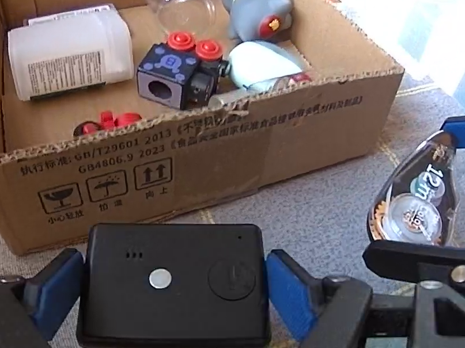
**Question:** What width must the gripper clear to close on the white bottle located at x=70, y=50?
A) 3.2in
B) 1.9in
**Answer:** A)

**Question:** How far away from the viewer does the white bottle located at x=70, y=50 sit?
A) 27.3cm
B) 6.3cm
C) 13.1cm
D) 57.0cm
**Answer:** A)

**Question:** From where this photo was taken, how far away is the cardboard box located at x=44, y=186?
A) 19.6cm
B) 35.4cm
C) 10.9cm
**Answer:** A)

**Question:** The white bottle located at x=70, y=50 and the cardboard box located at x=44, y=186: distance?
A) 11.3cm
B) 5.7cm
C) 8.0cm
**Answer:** A)

